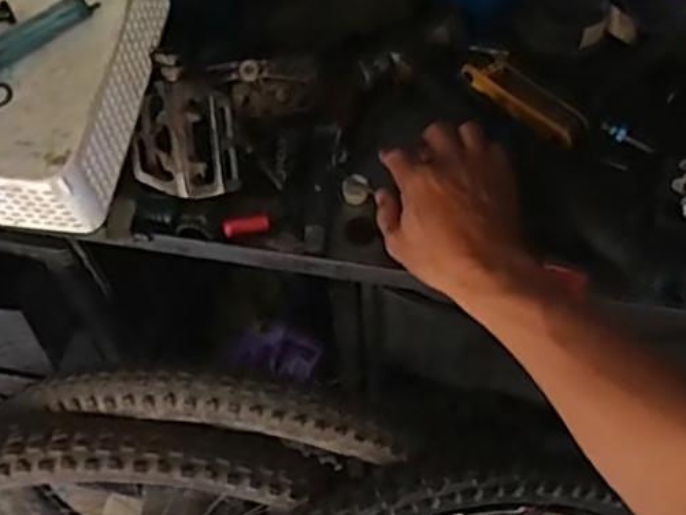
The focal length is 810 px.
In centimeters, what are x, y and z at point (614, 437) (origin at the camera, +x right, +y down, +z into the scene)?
(16.1, 10.7, 46.2)

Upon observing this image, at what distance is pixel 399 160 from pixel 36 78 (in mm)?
296

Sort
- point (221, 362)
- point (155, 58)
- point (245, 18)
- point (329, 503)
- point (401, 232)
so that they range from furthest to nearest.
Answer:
point (221, 362), point (329, 503), point (245, 18), point (155, 58), point (401, 232)

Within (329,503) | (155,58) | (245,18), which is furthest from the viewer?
(329,503)

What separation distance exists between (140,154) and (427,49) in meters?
0.275

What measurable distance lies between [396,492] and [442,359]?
144mm

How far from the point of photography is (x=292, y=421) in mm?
811

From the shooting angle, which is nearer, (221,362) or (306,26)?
(306,26)

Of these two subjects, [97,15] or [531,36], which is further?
[531,36]

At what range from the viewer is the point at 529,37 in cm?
77.4

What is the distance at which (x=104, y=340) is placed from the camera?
983 millimetres

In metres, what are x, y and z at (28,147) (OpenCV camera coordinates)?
(-0.234, -0.081, 0.635)

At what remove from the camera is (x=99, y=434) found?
32.31 inches

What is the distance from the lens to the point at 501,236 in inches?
21.88

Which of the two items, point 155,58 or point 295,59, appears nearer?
point 155,58

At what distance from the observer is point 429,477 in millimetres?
823

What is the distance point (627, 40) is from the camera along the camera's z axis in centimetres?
77.3

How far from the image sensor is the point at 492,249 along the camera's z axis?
1.791 ft

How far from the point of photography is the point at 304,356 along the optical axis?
47.33 inches

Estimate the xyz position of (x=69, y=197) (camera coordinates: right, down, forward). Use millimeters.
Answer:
(-179, -38, 554)

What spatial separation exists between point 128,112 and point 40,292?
33.5 cm

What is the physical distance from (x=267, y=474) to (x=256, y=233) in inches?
11.11

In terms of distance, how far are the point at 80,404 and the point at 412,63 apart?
47.9 cm
